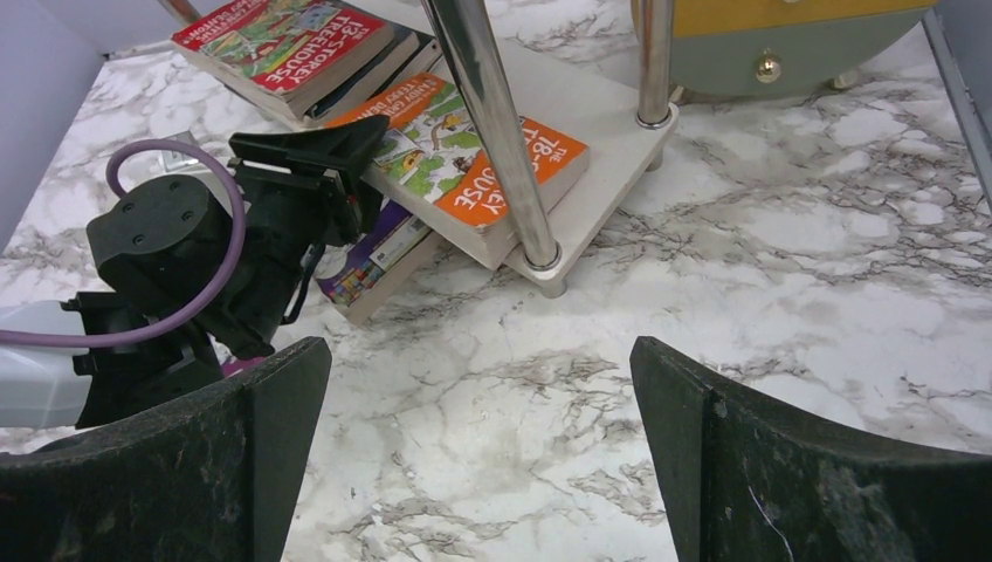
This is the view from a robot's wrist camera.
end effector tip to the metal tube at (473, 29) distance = 145 mm.
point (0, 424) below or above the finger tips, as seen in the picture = Below.
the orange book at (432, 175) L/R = Left.
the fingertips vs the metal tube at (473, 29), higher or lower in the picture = Lower.
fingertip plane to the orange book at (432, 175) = 240 mm.
